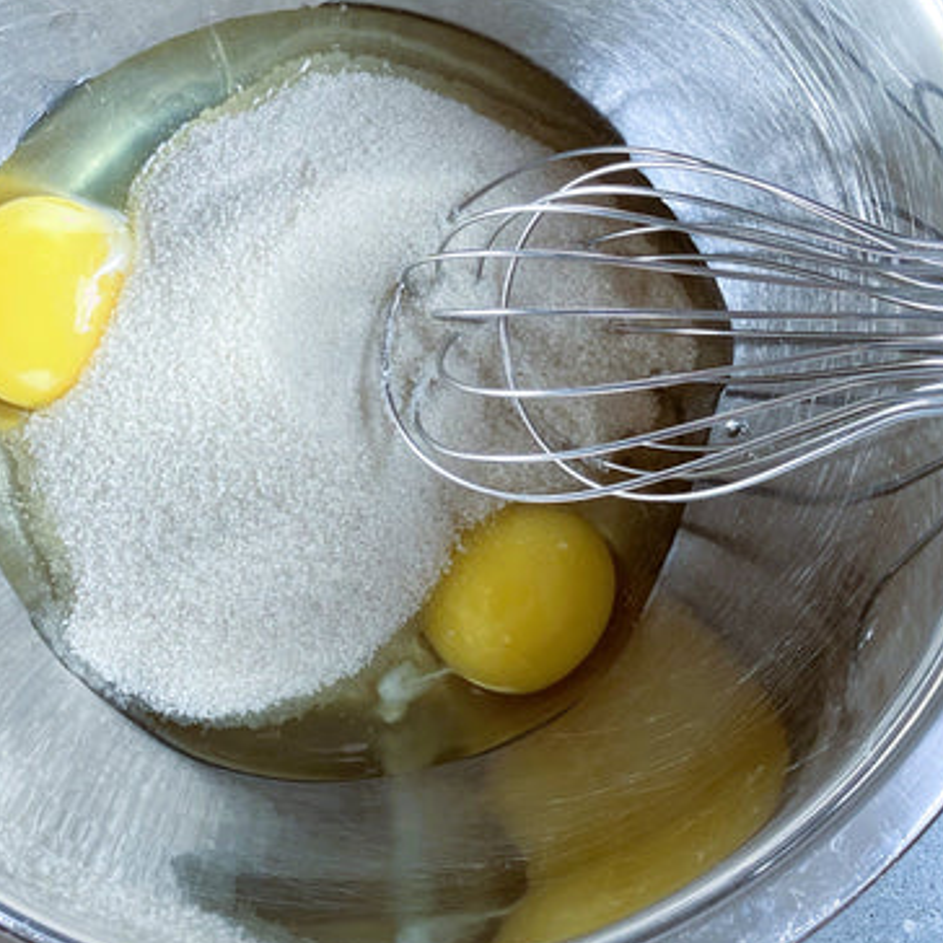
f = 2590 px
Q: What would a ruler say the pile of sugar is, lengthwise? Round it. Spell it out.
A: twelve centimetres
Q: How far from the camera would you say the whisk wire loop is? Round it. Spell it out.
A: forty-five centimetres
Q: what depth is the pile of sugar at
Round it. Spell it out.
A: forty-six centimetres
